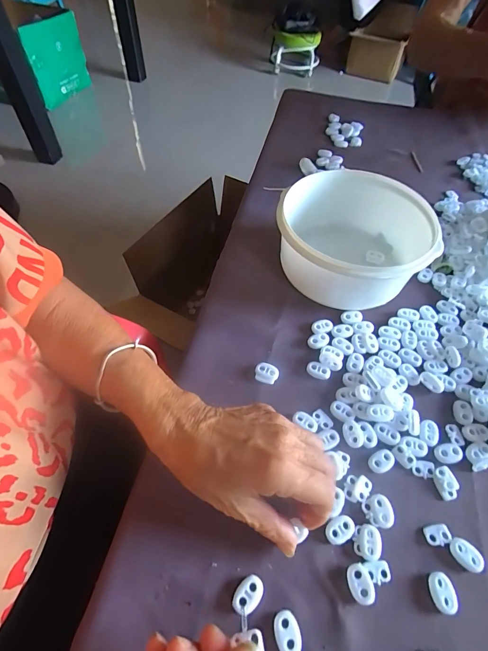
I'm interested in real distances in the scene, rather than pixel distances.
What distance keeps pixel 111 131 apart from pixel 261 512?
8.355ft

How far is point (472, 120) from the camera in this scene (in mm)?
607

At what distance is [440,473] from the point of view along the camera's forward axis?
0.275 m

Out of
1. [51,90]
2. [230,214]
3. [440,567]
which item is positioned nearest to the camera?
[440,567]

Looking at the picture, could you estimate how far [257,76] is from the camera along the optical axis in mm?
2002

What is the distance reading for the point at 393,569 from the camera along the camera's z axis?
9.48 inches

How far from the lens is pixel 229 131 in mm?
2252

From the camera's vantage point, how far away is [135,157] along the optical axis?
234.5 centimetres

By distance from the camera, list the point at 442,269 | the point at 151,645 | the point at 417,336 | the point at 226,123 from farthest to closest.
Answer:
the point at 226,123 → the point at 442,269 → the point at 417,336 → the point at 151,645

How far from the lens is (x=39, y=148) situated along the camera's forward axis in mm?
1422

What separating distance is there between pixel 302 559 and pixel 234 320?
0.216m

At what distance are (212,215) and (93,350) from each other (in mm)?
734

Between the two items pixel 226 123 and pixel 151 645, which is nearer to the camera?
pixel 151 645

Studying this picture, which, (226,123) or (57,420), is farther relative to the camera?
(226,123)

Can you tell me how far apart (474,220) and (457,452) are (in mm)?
283

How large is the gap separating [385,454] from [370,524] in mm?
54

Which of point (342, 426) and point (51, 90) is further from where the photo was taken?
point (51, 90)

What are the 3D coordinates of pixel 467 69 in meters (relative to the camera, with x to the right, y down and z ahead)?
(0.320, -0.366, 0.488)

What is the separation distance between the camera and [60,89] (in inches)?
66.17

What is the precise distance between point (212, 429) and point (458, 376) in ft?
0.799

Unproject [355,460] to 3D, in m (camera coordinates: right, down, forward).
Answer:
(0.092, 0.112, 0.282)

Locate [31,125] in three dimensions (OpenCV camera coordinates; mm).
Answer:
(-854, -801, 1368)

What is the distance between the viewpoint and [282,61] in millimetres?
1914
